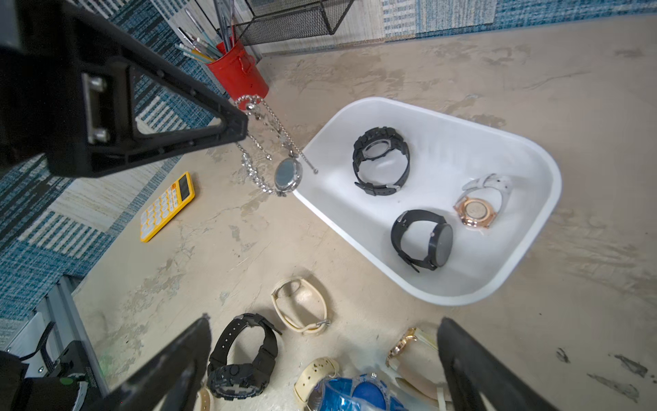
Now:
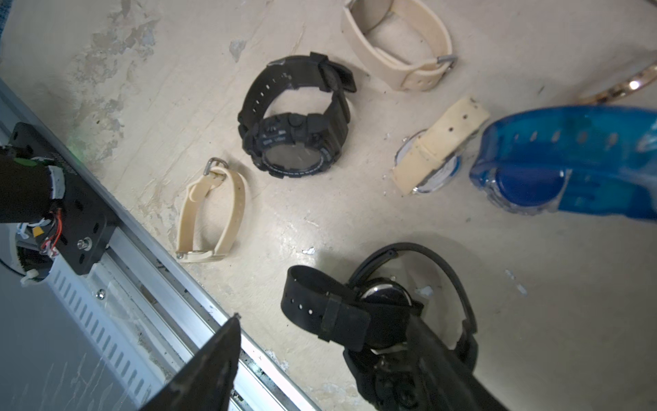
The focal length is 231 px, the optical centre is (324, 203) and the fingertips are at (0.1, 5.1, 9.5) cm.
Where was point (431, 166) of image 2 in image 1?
[301, 405]
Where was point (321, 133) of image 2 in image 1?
[249, 377]
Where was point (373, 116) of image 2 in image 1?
[293, 349]
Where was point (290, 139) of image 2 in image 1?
[229, 384]
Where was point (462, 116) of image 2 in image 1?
[307, 377]
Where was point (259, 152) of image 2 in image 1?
[214, 390]
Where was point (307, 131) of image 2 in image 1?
[240, 378]
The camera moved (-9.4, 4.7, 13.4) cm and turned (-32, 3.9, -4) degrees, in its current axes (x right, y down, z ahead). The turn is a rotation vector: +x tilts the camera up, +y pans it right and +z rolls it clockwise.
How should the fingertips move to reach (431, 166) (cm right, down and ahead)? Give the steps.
In image 1: (301, 405)
Lens distortion: small
Without the rotation = (301, 405) rotated by (32, -3.9, 4) degrees = (285, 239)
Shift in x = 285 - 431 = -146 px
Pixels from centre = 285 - 324 = -39 px
Depth = (focal length · move right - pixels from centre · move ahead) / shift = (231 · (-9.4) - (-39) · 13.4) / (-146) = (-2171.4 - (-522.6)) / (-146) = -1648.8 / (-146) = 11.3 cm
Right of the camera = (x - centre x) · depth / focal length = (431 - 324) · 11.3 / 231 = 5.2 cm
Down from the camera = (y - centre y) · depth / focal length = (166 - 203) · 11.3 / 231 = -1.8 cm
From the fingertips = (right, down, depth) - fingertips = (5.2, -1.8, 11.3) - (0.1, 5.1, 9.5) = (5.1, -6.9, 1.8) cm
If I closed now, would that point be between the fingertips? no
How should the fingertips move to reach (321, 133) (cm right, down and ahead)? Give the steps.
In image 1: (249, 377)
Lens distortion: small, but non-square pixels can throw off triangulation
Depth by eye ≈ 12.9 cm
Right of the camera ≈ -0.2 cm
Down from the camera ≈ -3.7 cm
From the fingertips = (right, down, depth) - fingertips = (-0.2, -3.7, 12.9) - (0.1, 5.1, 9.5) = (-0.3, -8.8, 3.4) cm
If I closed now, would that point be between the fingertips? no
